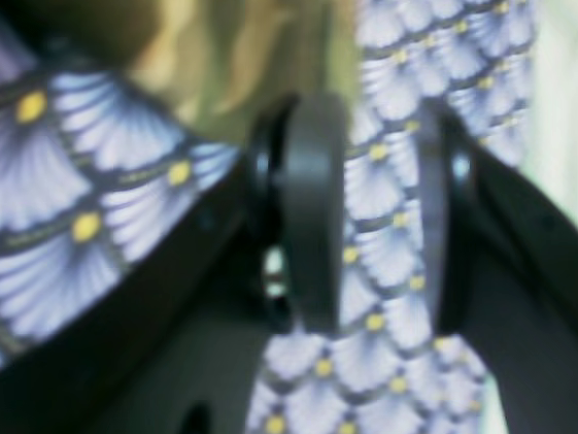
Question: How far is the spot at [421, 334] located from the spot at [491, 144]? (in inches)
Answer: 4 inches

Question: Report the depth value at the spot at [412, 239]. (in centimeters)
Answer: 22 centimeters

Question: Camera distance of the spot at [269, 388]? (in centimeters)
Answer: 18 centimeters

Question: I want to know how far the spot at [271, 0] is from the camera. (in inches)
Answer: 6 inches

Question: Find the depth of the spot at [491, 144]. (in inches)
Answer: 10 inches

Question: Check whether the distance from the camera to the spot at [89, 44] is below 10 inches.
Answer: yes

